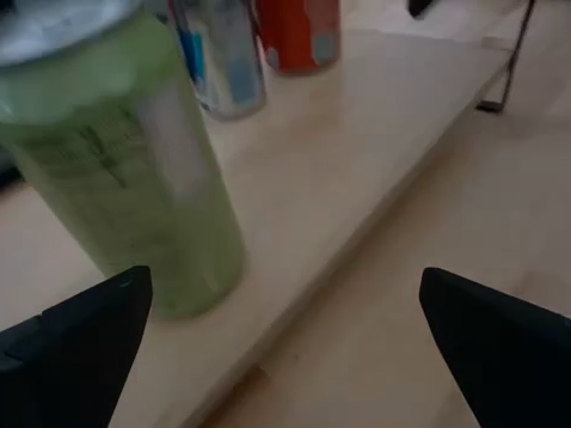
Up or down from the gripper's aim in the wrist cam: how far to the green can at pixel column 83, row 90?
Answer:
up: 5.2 cm
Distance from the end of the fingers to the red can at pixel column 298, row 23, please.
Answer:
23.9 cm
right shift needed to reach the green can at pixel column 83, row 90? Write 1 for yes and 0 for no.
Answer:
0
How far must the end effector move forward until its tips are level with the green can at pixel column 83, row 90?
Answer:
2.2 cm
